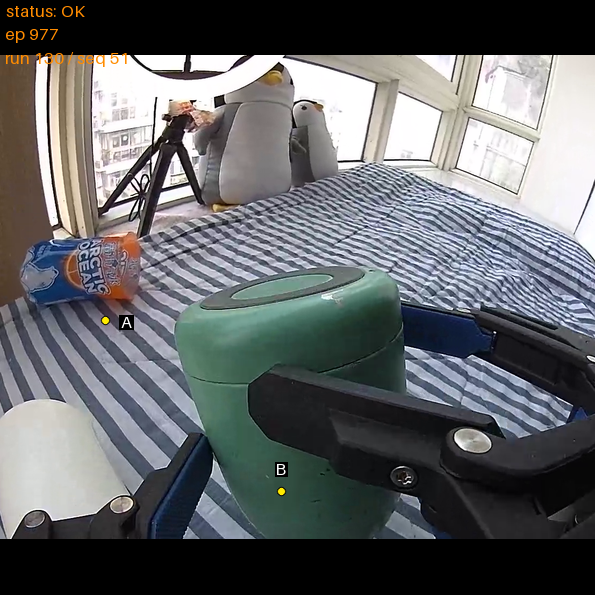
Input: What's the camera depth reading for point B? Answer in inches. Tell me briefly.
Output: It's 3.3 inches away.
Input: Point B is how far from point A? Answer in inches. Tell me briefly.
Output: roughly 10.3 inches
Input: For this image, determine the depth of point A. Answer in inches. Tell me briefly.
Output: Depth: 10.8 inches.
